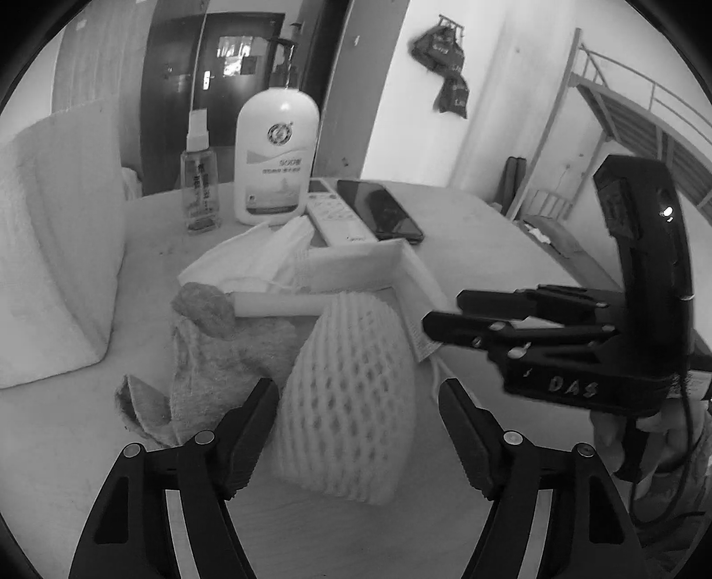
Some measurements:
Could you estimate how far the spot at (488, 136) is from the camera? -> Around 162.2 centimeters
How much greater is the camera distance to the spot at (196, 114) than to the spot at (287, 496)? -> Around 5.7 centimeters
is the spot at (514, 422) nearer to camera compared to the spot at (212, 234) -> Yes
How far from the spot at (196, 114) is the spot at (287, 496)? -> Around 30.1 centimeters
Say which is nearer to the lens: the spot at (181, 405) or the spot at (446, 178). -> The spot at (181, 405)
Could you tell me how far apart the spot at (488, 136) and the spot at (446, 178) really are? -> Around 52.0 centimeters
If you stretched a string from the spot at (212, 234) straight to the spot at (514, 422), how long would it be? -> Around 32.3 centimeters
